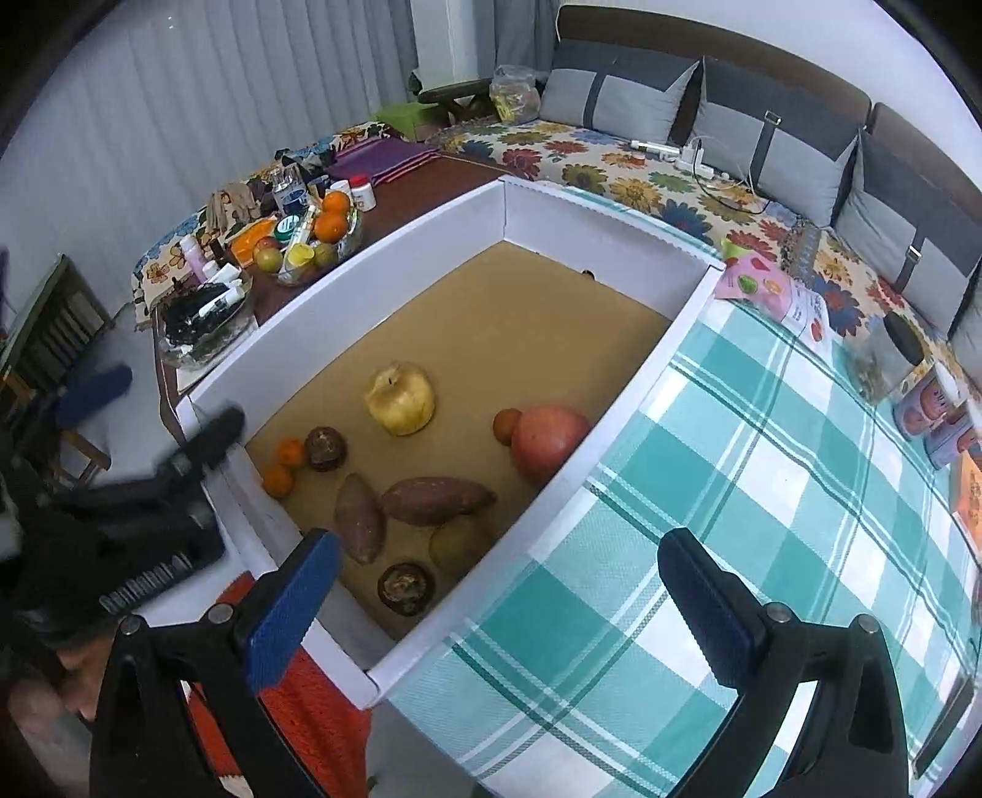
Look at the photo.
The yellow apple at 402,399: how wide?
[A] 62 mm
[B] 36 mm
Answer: A
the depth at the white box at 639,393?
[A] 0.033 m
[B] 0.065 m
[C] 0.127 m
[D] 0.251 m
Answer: D
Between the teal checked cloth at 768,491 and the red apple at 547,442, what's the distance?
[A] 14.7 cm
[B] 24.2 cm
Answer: B
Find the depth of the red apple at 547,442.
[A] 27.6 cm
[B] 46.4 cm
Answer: A
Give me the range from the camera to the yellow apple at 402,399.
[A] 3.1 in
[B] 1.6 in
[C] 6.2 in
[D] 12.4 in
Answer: D
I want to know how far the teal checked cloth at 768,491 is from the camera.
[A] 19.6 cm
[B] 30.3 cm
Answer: B
